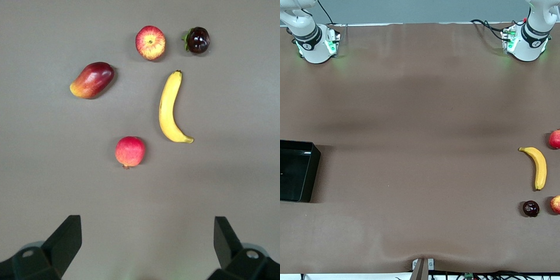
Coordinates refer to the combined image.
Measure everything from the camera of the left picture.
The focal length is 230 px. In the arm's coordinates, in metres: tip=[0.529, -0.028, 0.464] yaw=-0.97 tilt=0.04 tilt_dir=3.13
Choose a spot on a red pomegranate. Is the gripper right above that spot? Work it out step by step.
Red pomegranate: at (130, 151)
Where the gripper would land: (162, 144)
Offset right in the picture ≈ -0.079 m
Offset up in the picture ≈ -0.010 m
Picture right, in the arm's axes = (cos(yaw), sin(yaw)) = (cos(-0.97), sin(-0.97)) = (0.565, -0.825)
Picture up, in the arm's axes = (-sin(yaw), cos(yaw)) = (0.825, 0.565)
Move = offset right × picture right + offset up × picture up = -0.079 × (0.565, -0.825) + (-0.010) × (0.825, 0.565) = (-0.053, 0.060) m
Target = tip + move = (0.529, -0.028) + (-0.053, 0.060) = (0.476, 0.032) m
Distance to move = √((-0.053)² + 0.060²) = 0.080 m
Lined up (within 0.02 m)? 0.080 ≥ 0.02, so no
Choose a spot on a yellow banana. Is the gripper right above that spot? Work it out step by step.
Yellow banana: at (170, 108)
Where the gripper would land: (162, 144)
Offset right in the picture ≈ 0.023 m
Offset up in the picture ≈ 0.098 m
Picture right, in the arm's axes = (cos(yaw), sin(yaw)) = (cos(-0.97), sin(-0.97)) = (0.565, -0.825)
Picture up, in the arm's axes = (-sin(yaw), cos(yaw)) = (0.825, 0.565)
Move = offset right × picture right + offset up × picture up = 0.023 × (0.565, -0.825) + 0.098 × (0.825, 0.565) = (0.094, 0.036) m
Target = tip + move = (0.529, -0.028) + (0.094, 0.036) = (0.623, 0.008) m
Distance to move = √(0.094² + 0.036²) = 0.101 m
Lined up (within 0.02 m)? 0.101 ≥ 0.02, so no
